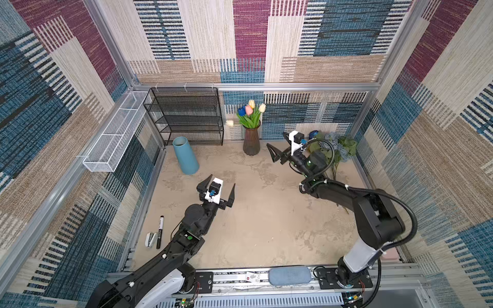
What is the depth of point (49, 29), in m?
0.559
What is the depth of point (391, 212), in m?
0.495
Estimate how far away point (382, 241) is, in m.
0.477
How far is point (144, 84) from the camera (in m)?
0.946
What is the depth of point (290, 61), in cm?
90.2
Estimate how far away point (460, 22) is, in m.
0.608
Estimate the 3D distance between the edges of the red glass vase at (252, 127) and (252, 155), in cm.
18.3
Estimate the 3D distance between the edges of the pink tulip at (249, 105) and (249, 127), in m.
0.116
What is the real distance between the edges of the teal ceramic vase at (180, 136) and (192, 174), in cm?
23.3
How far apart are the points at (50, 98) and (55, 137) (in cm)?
11.1
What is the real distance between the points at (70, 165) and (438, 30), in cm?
131.5
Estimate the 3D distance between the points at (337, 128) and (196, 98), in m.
0.875
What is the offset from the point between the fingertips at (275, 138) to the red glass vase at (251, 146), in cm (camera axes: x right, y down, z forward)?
-9.5, 1.4, 32.4
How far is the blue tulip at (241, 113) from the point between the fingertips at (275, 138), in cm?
24.9
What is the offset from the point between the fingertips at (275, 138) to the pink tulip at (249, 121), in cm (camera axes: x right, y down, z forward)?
-10.7, -10.5, 18.0
